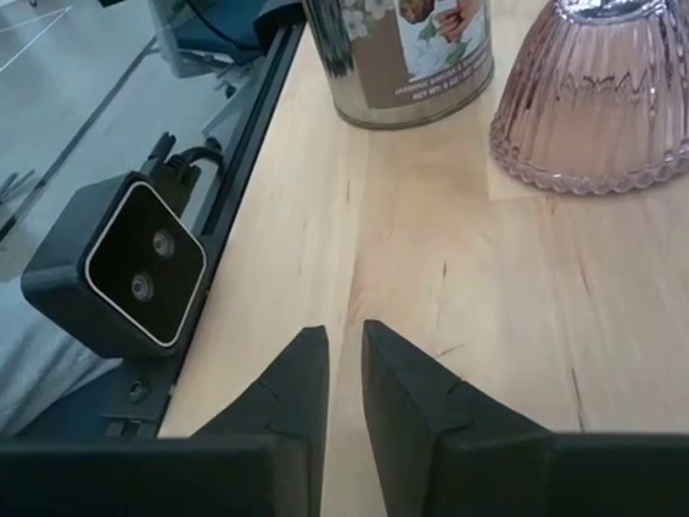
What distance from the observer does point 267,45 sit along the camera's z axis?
0.339 m

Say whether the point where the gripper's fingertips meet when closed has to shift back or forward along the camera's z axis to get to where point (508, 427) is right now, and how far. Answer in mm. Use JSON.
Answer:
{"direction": "back", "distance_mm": 47}

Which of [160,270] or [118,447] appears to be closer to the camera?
[118,447]

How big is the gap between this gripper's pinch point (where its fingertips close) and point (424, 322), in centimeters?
4.5

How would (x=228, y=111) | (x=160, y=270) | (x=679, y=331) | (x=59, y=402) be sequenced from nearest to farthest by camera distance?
1. (x=679, y=331)
2. (x=160, y=270)
3. (x=59, y=402)
4. (x=228, y=111)

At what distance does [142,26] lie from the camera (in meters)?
2.929

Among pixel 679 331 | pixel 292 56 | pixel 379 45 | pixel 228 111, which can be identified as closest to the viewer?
pixel 679 331

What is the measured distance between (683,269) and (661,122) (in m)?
0.045

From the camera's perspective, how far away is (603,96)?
14.5 centimetres

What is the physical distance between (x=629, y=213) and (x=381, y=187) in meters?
0.085

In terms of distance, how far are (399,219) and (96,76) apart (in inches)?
118.40

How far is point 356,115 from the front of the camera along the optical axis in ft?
0.713

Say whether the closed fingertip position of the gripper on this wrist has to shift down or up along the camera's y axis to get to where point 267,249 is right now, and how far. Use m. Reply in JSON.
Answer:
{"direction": "up", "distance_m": 0.023}

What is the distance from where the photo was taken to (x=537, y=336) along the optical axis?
0.135m

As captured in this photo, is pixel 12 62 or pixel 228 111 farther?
pixel 12 62

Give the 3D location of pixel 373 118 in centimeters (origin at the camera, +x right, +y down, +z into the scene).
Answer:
(1.3, -6.3, 21.2)

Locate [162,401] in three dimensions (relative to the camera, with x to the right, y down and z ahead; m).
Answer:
(-0.060, 0.047, 0.149)

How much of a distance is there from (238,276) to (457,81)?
12.2 cm

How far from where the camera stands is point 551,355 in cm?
13.0

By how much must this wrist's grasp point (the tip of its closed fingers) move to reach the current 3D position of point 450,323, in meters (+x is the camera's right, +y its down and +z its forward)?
(0.031, 0.001, 0.035)

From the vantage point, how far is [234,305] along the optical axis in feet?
0.563

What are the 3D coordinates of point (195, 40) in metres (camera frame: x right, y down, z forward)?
(-0.477, -0.699, 1.453)

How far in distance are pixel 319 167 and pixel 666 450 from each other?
0.186m

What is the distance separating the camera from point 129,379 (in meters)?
0.156

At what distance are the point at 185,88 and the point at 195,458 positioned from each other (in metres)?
2.352

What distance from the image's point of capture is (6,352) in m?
0.505

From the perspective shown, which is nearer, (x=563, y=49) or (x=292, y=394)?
(x=292, y=394)
